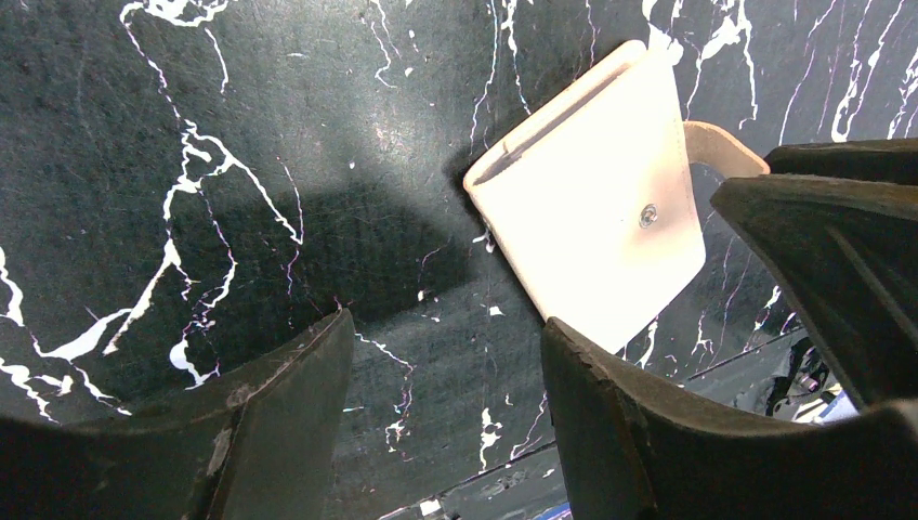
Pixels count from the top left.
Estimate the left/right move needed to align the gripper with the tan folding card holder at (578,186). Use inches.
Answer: right: 1.7 inches
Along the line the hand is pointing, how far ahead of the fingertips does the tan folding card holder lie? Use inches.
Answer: around 1.4 inches
